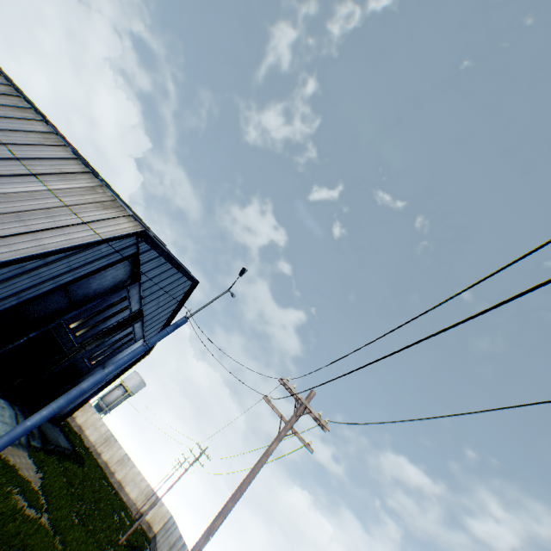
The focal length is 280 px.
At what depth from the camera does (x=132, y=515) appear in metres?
39.0

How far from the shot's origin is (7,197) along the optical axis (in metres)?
14.0

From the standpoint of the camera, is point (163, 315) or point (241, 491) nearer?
point (241, 491)

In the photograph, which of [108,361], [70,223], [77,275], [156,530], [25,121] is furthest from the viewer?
[156,530]

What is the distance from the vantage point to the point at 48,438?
23125 mm

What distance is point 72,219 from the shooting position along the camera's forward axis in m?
15.1

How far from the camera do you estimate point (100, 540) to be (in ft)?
63.9

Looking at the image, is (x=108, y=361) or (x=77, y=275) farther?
(x=108, y=361)

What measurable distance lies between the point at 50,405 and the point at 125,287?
589 inches

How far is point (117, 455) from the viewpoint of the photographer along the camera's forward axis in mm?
45000

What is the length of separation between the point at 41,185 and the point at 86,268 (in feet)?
16.8

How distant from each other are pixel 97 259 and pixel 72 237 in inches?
93.2

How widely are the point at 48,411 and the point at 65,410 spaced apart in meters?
30.3

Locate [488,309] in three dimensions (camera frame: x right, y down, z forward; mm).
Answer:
(1674, 267, 2164)

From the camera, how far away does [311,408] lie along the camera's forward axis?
9547 millimetres

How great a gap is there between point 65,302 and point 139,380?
152ft

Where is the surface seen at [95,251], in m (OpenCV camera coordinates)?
(-10.36, -1.37, 15.90)

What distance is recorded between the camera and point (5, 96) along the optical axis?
1898cm

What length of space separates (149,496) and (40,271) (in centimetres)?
4651

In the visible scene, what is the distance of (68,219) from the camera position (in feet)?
49.0

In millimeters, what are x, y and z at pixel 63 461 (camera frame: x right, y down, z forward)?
(-18945, 16562, 24594)

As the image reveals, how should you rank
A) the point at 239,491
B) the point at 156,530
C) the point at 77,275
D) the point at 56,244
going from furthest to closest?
the point at 156,530
the point at 77,275
the point at 56,244
the point at 239,491
